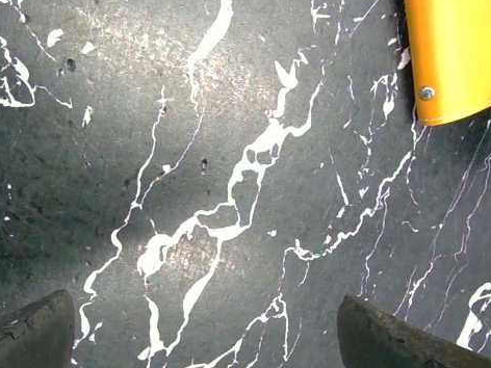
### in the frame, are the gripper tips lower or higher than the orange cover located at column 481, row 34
In the frame, the gripper tips appear lower than the orange cover located at column 481, row 34.

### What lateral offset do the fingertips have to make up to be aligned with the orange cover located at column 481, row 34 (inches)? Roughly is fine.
Roughly 5 inches right for the orange cover located at column 481, row 34.

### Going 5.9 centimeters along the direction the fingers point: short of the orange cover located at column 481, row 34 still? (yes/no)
Yes.

